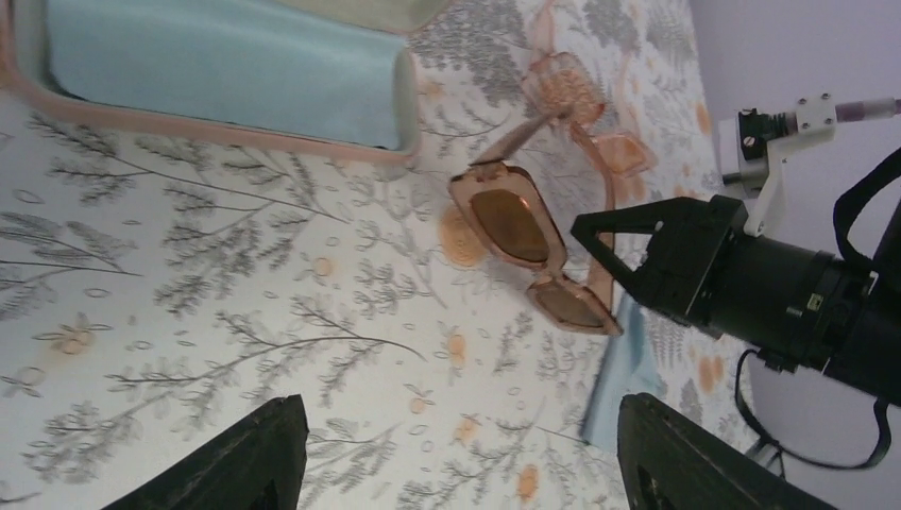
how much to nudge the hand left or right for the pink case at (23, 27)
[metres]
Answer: 0.148 metres to the left or so.
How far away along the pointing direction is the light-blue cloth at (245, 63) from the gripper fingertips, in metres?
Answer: About 0.148 metres along the axis.
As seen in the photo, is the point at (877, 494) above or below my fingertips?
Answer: In the photo, the point at (877, 494) is below the fingertips.
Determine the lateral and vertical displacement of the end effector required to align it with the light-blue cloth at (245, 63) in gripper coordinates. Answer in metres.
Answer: It's 0.096 metres to the left and 0.062 metres up.
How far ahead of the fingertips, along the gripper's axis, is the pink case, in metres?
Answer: That'd be 0.098 metres.
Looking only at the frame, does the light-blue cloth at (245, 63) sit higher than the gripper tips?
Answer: Yes.
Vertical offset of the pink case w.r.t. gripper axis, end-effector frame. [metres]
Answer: Around 0.076 metres up, I think.
